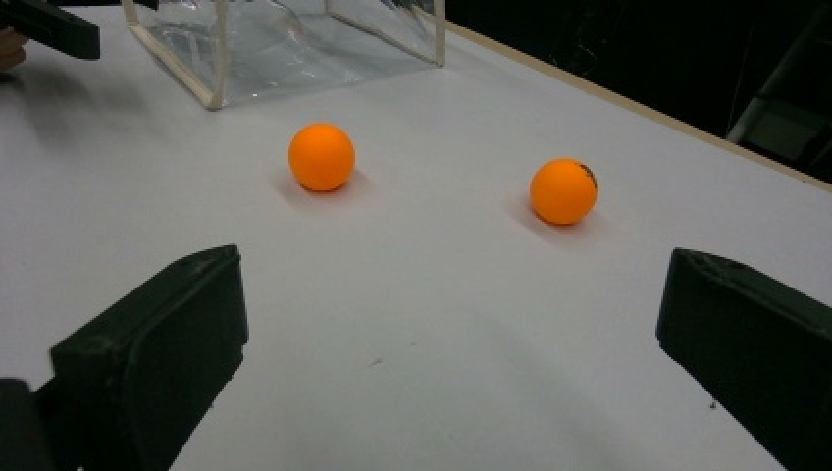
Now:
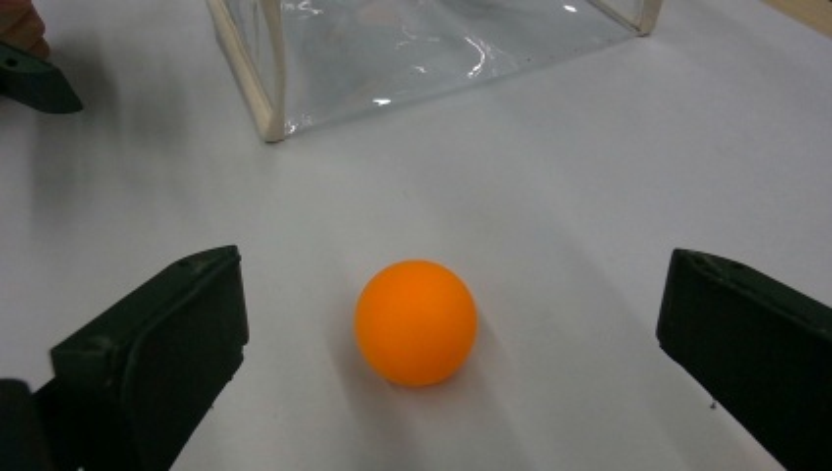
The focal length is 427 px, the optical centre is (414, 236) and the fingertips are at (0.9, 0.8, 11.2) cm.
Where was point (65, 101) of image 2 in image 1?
[90, 49]
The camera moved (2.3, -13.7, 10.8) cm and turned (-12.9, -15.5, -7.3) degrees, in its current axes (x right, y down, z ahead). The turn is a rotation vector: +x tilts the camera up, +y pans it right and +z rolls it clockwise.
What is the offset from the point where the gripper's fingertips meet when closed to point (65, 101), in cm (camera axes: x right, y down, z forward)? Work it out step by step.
Match in image 1: (90, 49)
Lens distortion: small
Without the rotation = (90, 49) rotated by (12.9, 15.5, 7.3) degrees = (245, -74)
Disparity in x = 245 − 65 = 180 px
Pixels from centre = 245 − 414 = -169 px
Depth = (focal length × move right − pixels from centre × move ahead) / disparity = (427 × 2.3 − (-169) × 10.8) / 180 = (982.1 − (-1825.2)) / 180 = 2807.3 / 180 = 15.6 cm
Right of the camera ≈ -12.9 cm
Down from the camera ≈ -5.0 cm
Offset = (right, down, depth) − fingertips = (-12.9, -5.0, 15.6) − (0.9, 0.8, 11.2) = (-13.8, -5.8, 4.4) cm
Between the fingers? no
